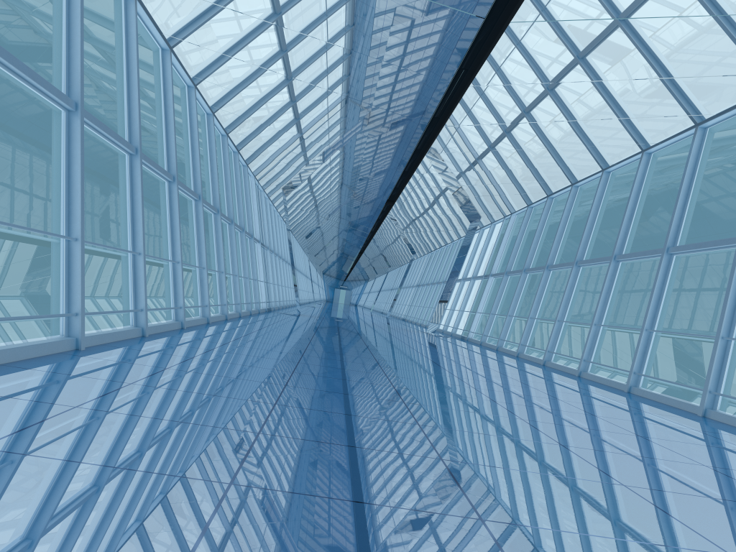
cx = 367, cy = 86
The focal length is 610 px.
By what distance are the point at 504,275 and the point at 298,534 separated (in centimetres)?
1855

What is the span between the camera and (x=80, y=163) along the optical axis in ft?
19.7

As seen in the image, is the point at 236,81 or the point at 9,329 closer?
the point at 236,81

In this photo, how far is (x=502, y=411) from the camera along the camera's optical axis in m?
5.43

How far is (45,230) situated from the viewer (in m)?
28.1

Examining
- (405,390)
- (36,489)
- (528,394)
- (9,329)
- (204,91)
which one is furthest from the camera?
(9,329)

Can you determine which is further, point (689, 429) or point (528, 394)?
point (528, 394)

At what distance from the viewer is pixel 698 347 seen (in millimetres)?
30902

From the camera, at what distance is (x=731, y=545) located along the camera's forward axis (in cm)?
255

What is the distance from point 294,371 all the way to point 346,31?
3.84m

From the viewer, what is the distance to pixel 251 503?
7.34 ft

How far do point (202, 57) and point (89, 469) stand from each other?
8.68 metres

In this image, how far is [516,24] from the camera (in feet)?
20.1

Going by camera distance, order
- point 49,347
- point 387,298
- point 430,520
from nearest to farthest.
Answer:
point 430,520, point 49,347, point 387,298

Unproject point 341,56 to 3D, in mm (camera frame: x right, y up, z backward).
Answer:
(-360, 411, -8341)

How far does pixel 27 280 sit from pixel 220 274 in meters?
19.1

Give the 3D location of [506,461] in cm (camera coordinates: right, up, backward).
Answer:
(80, -216, -351)

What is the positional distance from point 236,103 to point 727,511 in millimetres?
10889

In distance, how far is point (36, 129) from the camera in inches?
1285

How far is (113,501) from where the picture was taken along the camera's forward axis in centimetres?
207

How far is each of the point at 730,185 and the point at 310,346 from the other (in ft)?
117

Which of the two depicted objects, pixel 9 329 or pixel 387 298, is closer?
pixel 9 329

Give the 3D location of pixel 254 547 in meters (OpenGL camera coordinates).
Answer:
(-0.35, -1.41, -1.86)
